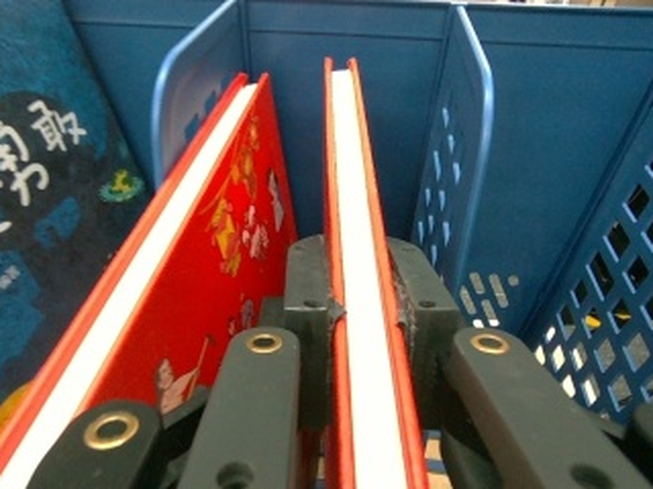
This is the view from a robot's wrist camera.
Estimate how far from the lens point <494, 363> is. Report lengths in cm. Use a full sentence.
From where the picture was taken, point <494, 363> is about 6.5 centimetres away.

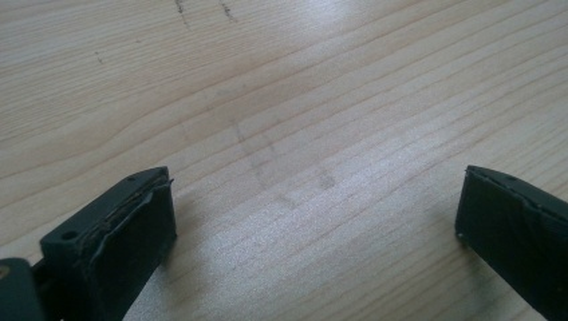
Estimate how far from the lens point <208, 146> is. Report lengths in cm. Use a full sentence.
From where the picture was taken, point <208, 146> is about 11.1 centimetres away.

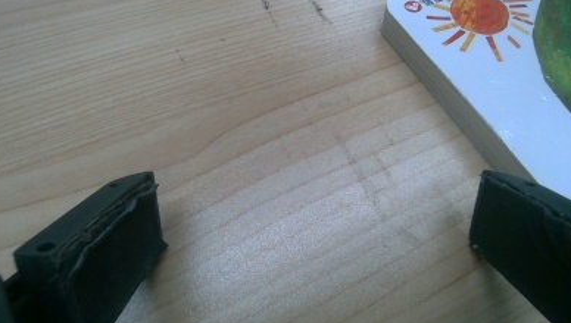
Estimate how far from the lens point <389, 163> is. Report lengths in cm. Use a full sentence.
From where the picture was taken, point <389, 163> is about 10.8 centimetres away.

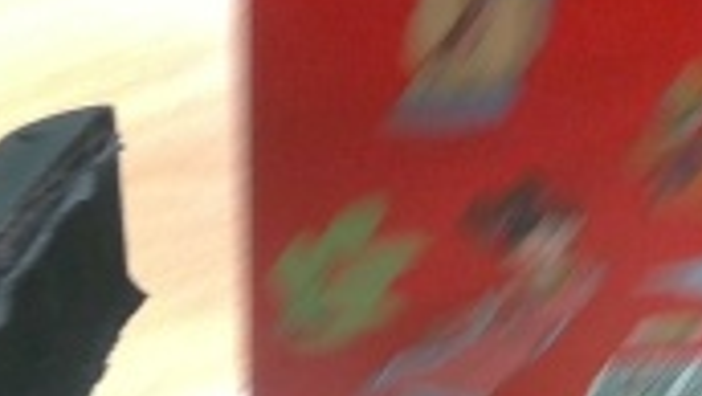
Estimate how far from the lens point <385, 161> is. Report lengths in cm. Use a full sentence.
From where the picture was taken, point <385, 161> is about 13.7 centimetres away.

